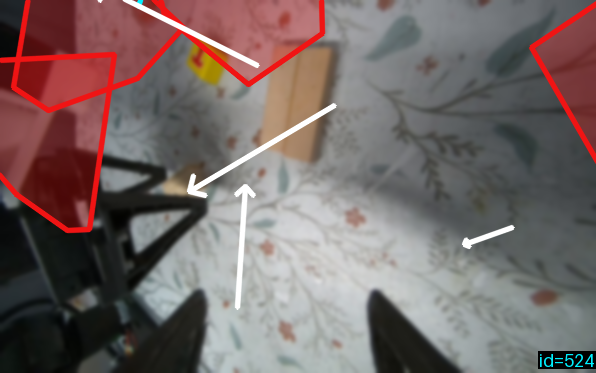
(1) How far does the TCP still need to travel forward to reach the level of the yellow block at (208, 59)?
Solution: 161 mm
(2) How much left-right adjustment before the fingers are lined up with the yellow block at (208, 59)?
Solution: left: 71 mm
